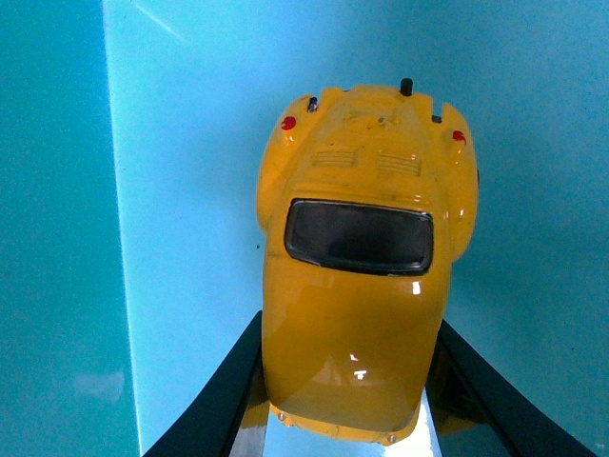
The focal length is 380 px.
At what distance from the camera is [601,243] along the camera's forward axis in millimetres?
113

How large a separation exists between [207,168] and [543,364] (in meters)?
0.129

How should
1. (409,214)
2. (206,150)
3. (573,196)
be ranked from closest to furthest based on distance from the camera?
(409,214) → (573,196) → (206,150)

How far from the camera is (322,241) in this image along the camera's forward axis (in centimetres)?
7.0

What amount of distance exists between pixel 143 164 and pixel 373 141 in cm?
10.7

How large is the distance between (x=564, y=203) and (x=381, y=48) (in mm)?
77

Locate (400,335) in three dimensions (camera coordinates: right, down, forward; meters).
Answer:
(0.018, 0.019, 0.071)

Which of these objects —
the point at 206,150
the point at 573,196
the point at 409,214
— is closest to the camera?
the point at 409,214

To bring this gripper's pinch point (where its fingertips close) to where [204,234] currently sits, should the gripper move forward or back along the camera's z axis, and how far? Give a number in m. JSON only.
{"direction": "forward", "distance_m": 0.039}

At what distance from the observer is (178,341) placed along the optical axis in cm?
14.6

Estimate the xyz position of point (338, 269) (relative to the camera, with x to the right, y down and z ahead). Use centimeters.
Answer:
(0.6, 0.7, 6.9)

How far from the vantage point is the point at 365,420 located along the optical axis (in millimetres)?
77

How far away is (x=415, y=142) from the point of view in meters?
0.072

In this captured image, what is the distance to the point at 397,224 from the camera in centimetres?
6.8

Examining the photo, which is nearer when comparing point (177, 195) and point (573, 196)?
point (573, 196)

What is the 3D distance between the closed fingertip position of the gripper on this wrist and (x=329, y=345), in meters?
0.030

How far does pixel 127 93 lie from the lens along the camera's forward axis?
14.7 centimetres

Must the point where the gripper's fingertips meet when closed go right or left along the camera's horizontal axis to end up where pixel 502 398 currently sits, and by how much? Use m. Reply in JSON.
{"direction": "right", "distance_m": 0.027}

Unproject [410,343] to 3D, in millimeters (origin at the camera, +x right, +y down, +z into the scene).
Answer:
(20, 21, 72)

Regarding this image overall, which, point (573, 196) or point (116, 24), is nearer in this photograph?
point (573, 196)

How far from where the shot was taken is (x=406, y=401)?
0.247 feet

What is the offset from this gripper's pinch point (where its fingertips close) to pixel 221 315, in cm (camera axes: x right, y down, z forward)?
(-3.9, 0.9, 3.8)

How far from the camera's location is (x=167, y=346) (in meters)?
0.147

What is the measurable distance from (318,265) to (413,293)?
0.018 m

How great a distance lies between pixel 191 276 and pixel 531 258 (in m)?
0.116

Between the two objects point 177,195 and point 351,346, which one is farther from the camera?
point 177,195

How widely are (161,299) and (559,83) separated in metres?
0.155
